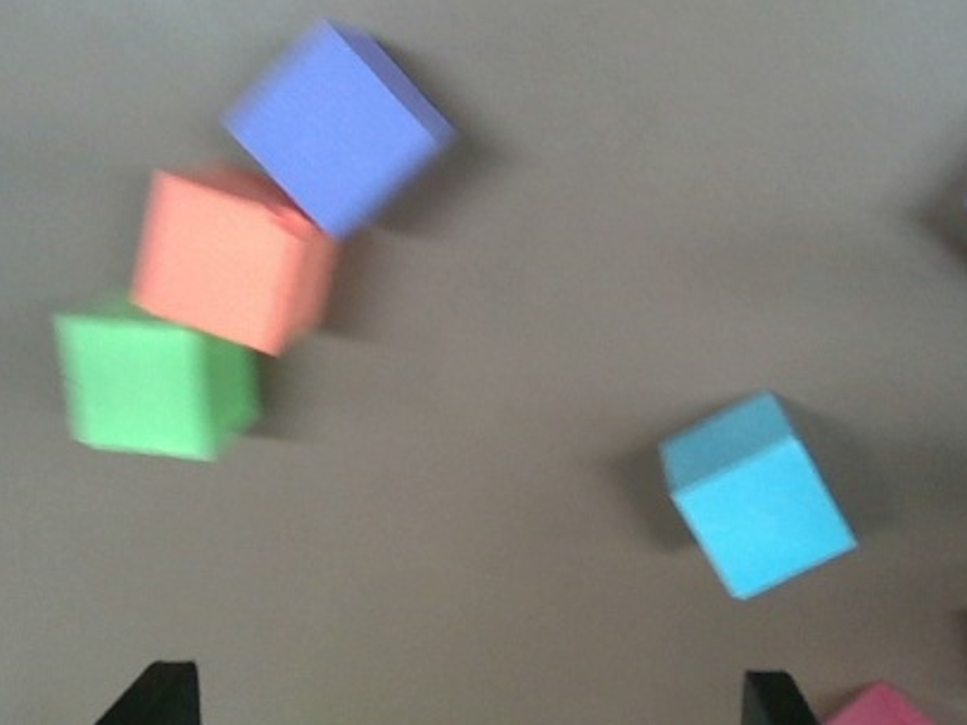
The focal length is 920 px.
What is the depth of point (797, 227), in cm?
42.2
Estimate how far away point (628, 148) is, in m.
0.415
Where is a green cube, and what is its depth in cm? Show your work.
Pixel: (153, 383)
Opposite edges: (62, 372), (260, 393)
Size in the image = √((260 - 62)² + (393 - 372)²) = 199 px
True size ≈ 8.9 cm
Depth = focal length · true size / size in the image = 920 · 8.9 / 199 = 41.1 cm
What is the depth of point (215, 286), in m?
0.379
